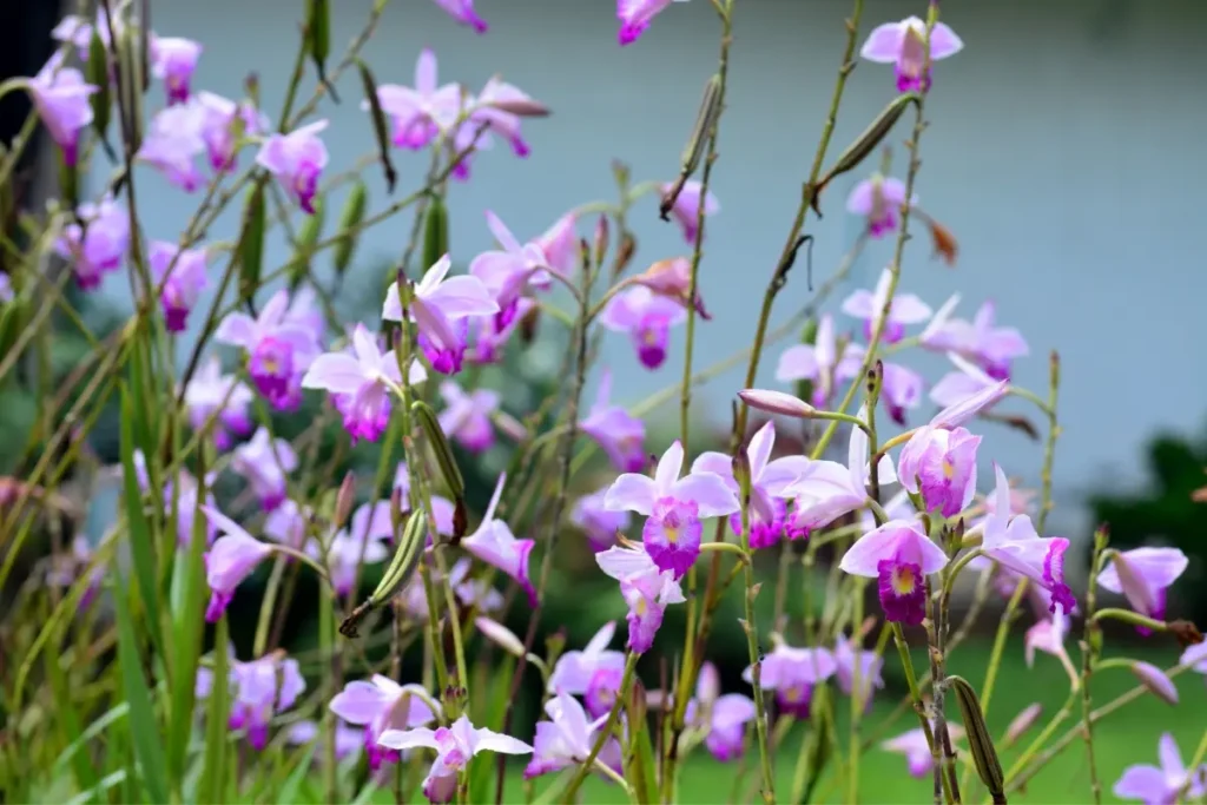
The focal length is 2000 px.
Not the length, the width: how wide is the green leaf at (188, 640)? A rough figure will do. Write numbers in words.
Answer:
Thirteen millimetres
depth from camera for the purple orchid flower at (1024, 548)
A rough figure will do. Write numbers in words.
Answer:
Seven hundred seventeen millimetres
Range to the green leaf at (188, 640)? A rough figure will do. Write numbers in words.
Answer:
Nine hundred eighty-six millimetres
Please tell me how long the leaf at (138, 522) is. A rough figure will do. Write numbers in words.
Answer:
One hundred forty-three millimetres
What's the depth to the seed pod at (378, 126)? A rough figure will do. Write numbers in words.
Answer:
One thousand forty-five millimetres
